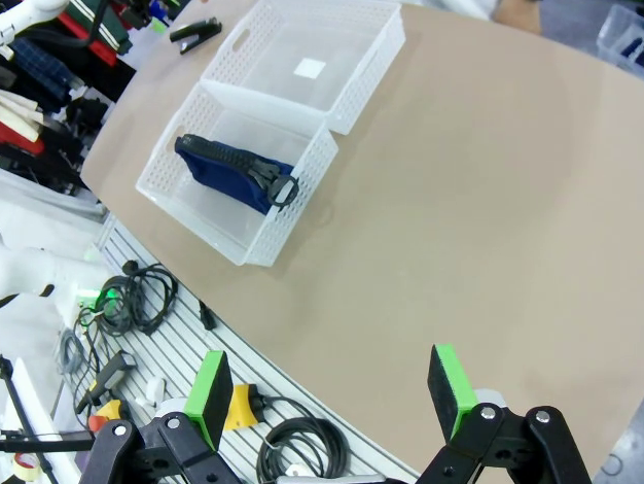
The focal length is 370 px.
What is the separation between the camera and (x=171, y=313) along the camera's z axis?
29.73 inches

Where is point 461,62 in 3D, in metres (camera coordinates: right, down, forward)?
(0.200, -0.259, 0.471)

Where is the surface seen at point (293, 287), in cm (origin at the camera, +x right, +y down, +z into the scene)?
(-3.7, 6.0, 49.2)

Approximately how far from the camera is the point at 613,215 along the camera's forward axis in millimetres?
342

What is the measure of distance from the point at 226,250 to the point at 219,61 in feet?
1.165

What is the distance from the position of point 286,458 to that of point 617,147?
67.6cm

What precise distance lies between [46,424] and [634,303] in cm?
122.6

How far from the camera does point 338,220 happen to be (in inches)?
19.23

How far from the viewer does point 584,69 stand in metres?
0.390

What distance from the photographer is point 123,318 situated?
78.8cm

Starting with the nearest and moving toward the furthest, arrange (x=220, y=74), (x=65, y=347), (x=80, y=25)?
(x=220, y=74) → (x=65, y=347) → (x=80, y=25)

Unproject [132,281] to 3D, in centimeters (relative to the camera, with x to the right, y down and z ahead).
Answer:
(-44.9, 9.2, 80.5)

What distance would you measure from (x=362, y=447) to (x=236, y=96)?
587 mm

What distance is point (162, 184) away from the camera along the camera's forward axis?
61.3cm

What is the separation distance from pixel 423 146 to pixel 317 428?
0.450m

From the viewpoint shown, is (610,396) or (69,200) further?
(69,200)

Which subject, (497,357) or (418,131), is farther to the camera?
(418,131)

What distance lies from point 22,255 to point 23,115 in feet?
4.209

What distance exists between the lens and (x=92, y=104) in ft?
8.937

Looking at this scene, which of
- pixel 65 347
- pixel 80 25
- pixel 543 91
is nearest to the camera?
pixel 543 91

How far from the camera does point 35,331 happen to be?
171.1cm

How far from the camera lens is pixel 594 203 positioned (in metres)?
0.356
